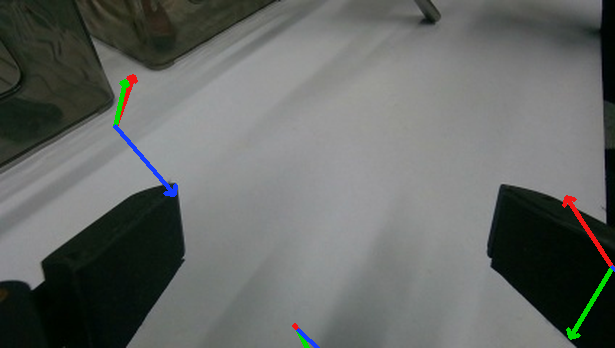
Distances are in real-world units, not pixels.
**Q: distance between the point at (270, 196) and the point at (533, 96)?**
roughly 217 millimeters

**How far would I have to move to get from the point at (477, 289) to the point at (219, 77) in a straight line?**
roughly 188 millimeters

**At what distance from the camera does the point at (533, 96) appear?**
roughly 237 millimeters

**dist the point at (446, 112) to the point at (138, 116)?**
roughly 193 millimeters

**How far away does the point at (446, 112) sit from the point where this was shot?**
roughly 213 millimeters

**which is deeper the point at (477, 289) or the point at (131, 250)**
the point at (477, 289)

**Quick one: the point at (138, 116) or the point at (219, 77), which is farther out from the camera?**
the point at (219, 77)

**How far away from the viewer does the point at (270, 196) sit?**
roughly 157 millimeters

